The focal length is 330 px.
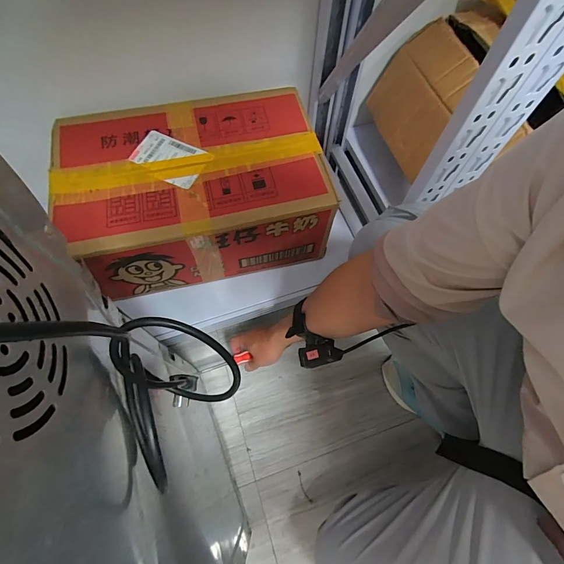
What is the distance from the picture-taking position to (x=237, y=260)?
2.039ft

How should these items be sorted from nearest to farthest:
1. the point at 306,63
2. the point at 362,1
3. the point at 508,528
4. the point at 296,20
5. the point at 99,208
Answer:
the point at 508,528, the point at 99,208, the point at 362,1, the point at 296,20, the point at 306,63

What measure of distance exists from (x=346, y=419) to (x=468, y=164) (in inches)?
21.38

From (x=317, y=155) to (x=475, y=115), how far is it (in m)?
0.266

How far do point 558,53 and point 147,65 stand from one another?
73.1 centimetres

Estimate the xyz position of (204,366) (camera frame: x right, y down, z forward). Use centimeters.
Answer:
(-17.9, 19.5, 75.9)

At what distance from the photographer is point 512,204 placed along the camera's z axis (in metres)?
0.246

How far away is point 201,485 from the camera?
0.669 meters

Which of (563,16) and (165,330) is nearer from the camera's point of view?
(563,16)

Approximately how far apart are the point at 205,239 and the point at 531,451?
469 mm

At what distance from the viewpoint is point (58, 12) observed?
576 mm

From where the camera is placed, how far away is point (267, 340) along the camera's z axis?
1.984 feet

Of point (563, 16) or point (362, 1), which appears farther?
point (362, 1)

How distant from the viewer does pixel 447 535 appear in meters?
0.395

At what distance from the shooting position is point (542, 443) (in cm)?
27.6

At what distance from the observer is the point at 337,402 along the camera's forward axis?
725 millimetres

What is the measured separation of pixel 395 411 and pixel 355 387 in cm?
9.9

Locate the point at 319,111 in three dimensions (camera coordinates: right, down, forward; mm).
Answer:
(88, -398, 765)

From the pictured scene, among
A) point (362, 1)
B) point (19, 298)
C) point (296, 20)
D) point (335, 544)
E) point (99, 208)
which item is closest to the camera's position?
point (19, 298)

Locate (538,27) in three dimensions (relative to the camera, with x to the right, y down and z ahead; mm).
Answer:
(216, -215, 276)

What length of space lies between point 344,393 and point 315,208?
16.89 inches

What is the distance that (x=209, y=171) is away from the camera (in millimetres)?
566

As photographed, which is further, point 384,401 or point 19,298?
point 384,401
